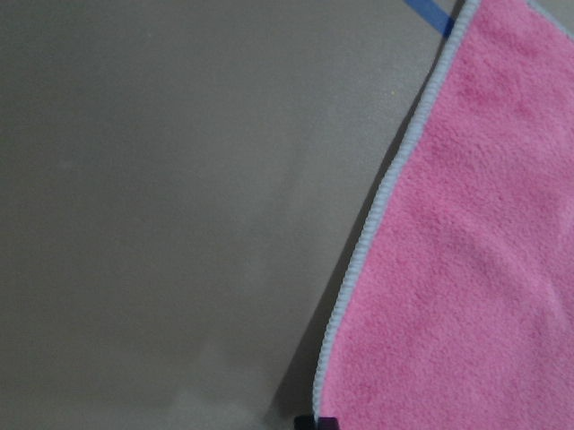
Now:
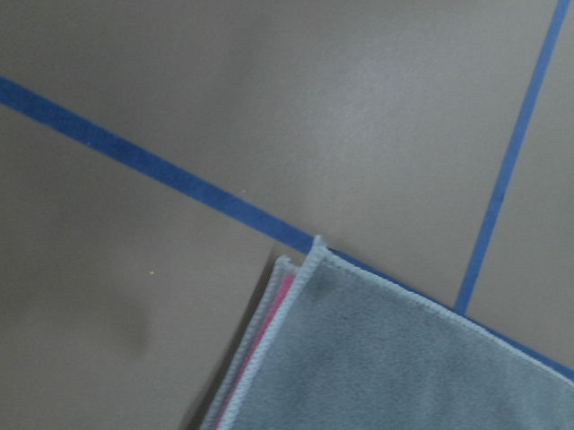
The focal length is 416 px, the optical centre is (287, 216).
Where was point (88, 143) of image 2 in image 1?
out of view
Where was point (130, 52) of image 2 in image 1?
out of view
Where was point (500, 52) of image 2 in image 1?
out of view
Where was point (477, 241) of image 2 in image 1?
out of view
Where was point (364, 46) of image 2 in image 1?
out of view
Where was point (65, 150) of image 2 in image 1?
out of view
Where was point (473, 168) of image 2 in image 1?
out of view
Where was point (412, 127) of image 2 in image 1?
out of view
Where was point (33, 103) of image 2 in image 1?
out of view
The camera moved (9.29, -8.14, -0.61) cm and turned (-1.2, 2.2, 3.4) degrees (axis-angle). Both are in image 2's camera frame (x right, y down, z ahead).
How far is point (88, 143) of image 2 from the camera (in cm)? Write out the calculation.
In image 1: out of view, so can't triangulate
Estimated depth ≈ 17.9 cm
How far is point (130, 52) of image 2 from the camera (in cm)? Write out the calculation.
In image 1: out of view, so can't triangulate
Estimated depth ≈ 18.5 cm
